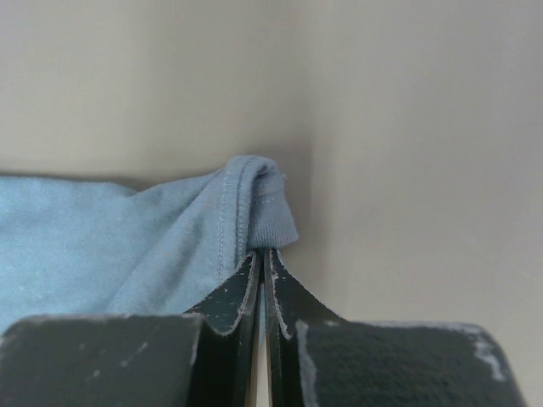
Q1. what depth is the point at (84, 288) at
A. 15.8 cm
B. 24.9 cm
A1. A. 15.8 cm

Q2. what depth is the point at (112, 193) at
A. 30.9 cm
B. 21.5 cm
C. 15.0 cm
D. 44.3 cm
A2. C. 15.0 cm

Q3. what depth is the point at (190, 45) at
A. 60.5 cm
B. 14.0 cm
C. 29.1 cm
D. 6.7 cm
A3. B. 14.0 cm

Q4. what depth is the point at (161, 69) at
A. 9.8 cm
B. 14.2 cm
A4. B. 14.2 cm

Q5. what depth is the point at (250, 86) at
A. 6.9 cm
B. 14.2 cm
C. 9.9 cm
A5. B. 14.2 cm

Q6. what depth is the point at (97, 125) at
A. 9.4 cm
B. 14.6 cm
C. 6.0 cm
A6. B. 14.6 cm

